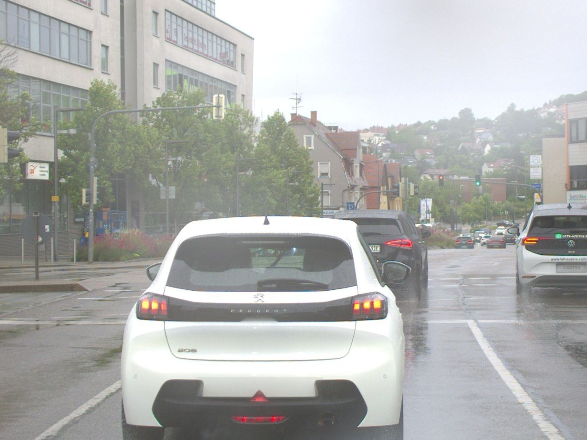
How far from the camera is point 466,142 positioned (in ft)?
26.2

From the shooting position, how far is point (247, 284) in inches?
318

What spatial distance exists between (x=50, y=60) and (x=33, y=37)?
2539mm

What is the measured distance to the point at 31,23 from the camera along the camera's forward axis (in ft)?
243

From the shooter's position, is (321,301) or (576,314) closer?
(321,301)

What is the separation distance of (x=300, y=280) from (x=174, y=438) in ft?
3.63

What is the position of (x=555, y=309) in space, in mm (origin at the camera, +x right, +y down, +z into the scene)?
(4215, 1431, 23169)

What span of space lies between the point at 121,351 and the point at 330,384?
1199 millimetres

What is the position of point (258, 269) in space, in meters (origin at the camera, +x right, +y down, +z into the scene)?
(-0.19, 0.27, 8.04)

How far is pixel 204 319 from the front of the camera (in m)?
8.04

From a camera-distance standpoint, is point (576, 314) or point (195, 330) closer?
point (195, 330)

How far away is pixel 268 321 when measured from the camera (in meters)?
7.98

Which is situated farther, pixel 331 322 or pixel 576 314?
pixel 576 314

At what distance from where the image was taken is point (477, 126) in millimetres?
7988

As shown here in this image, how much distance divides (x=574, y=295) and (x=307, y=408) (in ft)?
54.9

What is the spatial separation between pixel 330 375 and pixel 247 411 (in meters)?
0.49

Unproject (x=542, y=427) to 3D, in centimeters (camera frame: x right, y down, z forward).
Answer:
(171, 142, 993)

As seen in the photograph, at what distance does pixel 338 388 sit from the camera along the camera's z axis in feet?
26.0

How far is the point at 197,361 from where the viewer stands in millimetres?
8043

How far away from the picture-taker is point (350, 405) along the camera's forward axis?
7910mm

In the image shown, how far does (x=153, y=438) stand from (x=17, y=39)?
53582mm
